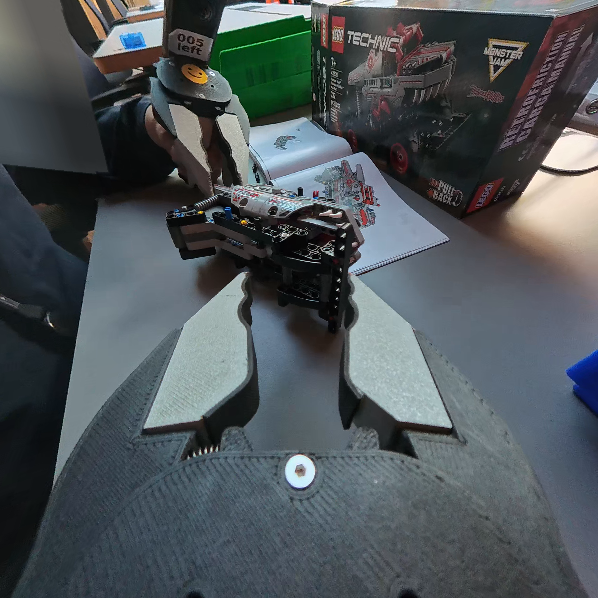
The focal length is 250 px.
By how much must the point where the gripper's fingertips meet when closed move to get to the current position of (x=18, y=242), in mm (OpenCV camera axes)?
(-261, -39, 81)

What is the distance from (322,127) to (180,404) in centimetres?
48.4

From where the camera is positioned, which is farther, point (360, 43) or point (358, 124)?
point (358, 124)

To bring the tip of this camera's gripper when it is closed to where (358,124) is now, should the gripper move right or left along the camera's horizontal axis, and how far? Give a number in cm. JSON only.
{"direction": "right", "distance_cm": 7.9}

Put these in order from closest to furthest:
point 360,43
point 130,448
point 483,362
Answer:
point 130,448
point 483,362
point 360,43

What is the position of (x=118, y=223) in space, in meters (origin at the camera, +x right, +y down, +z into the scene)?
(-0.230, -0.096, 0.320)

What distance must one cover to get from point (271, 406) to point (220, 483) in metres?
0.12

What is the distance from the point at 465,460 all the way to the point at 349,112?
1.320ft

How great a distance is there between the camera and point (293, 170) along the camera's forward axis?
0.34 metres

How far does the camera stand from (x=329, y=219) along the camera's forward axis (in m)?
0.17

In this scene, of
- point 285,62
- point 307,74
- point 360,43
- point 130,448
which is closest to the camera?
point 130,448

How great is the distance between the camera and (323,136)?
1.277 feet

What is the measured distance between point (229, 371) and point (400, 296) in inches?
6.75

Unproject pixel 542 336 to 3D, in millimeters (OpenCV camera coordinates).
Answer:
(171, 26, 176)

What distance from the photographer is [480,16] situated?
17.6 centimetres

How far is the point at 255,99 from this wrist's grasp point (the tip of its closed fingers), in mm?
479

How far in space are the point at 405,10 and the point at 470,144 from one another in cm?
13.2

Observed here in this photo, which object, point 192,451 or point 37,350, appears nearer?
point 192,451

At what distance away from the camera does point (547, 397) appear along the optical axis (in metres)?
0.15

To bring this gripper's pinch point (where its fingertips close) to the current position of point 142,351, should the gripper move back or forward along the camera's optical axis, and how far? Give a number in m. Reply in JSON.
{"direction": "forward", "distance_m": 0.050}

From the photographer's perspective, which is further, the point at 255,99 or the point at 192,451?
the point at 255,99

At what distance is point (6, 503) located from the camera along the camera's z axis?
0.18 m

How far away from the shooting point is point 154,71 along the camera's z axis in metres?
0.70

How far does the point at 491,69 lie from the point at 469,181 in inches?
3.08

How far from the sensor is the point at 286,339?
196mm

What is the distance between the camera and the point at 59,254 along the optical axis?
277 millimetres

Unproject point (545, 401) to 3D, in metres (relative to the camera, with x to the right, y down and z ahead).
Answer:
(0.149, 0.062, 0.152)
